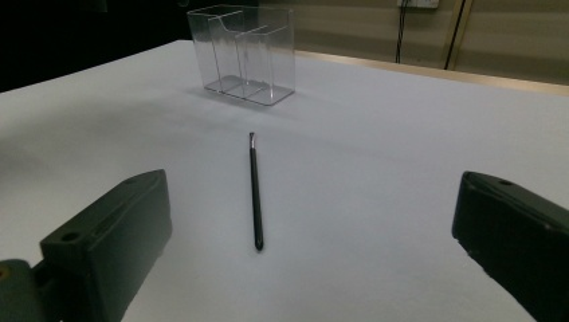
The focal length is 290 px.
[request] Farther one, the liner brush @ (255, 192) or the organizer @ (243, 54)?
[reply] The organizer is further.
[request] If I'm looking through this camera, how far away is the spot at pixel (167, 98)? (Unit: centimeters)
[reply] Estimated at 39.6 cm.
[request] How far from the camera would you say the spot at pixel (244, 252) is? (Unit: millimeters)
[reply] It's about 187 mm away.
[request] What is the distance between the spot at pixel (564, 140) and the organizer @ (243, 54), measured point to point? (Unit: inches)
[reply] They're about 12.8 in apart.
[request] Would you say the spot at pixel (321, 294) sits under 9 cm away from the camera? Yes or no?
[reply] No
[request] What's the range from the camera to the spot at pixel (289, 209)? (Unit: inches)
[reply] Depth: 8.5 in.
